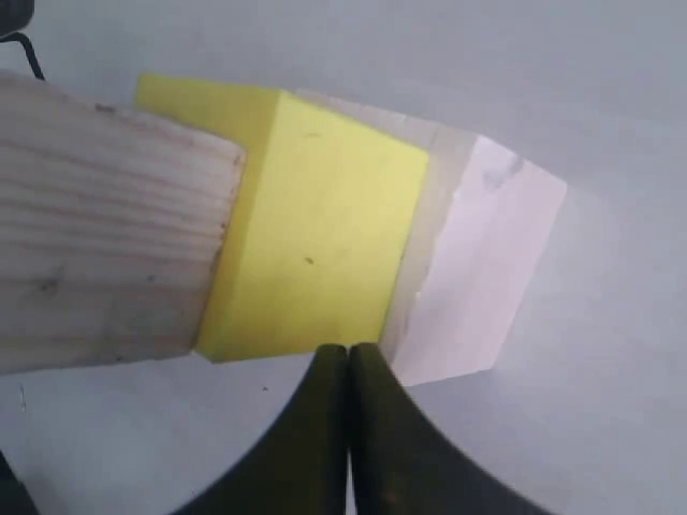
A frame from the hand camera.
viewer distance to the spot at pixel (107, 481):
39.9 cm
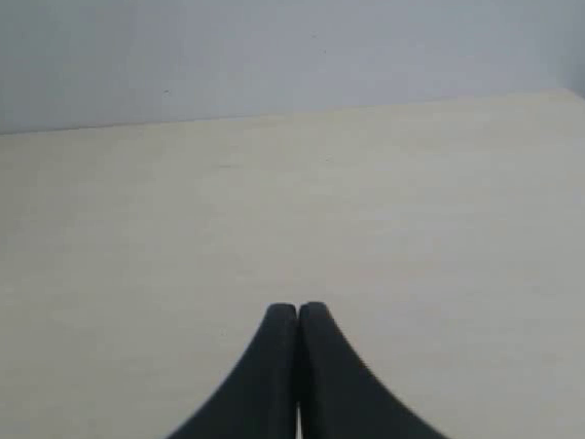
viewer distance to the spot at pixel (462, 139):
60.0 cm
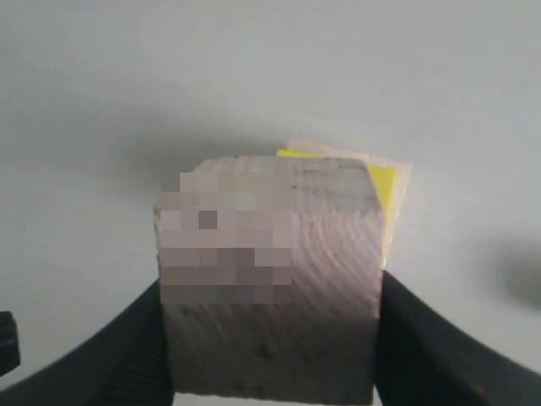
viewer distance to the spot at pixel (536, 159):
30.9 cm
